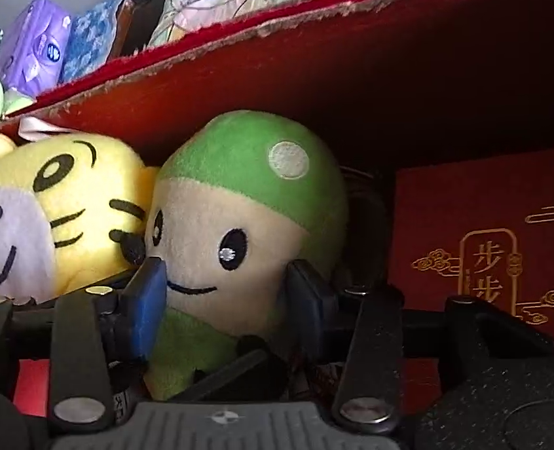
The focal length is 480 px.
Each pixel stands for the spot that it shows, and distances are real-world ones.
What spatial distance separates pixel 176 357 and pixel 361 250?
87 millimetres

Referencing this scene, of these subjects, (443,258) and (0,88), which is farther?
(0,88)

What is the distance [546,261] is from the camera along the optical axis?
15.6 cm

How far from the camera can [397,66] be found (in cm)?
15.0

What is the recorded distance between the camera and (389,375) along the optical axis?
71 mm

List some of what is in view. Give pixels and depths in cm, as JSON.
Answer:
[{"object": "yellow tiger plush", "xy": [44, 222], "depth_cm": 17.7}, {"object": "red box", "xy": [359, 52], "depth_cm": 14.7}, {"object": "purple tissue pack", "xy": [35, 48], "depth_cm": 49.4}, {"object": "green-capped plush", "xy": [247, 209], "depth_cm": 15.4}]

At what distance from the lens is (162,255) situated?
16.6 centimetres

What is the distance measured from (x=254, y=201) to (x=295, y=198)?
13 millimetres

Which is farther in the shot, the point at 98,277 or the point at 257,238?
the point at 98,277

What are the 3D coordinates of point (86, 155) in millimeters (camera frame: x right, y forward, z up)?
(-80, 193, 28)

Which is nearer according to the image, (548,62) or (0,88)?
(548,62)

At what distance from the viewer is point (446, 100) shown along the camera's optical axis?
6.29 inches

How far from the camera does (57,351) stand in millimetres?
72

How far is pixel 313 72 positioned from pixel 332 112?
0.070 ft

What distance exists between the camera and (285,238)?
6.10 inches

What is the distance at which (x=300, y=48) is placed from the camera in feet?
0.493

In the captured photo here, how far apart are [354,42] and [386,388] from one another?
11.1 cm

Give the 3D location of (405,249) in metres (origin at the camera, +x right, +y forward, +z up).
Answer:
(0.050, 0.187, -0.011)
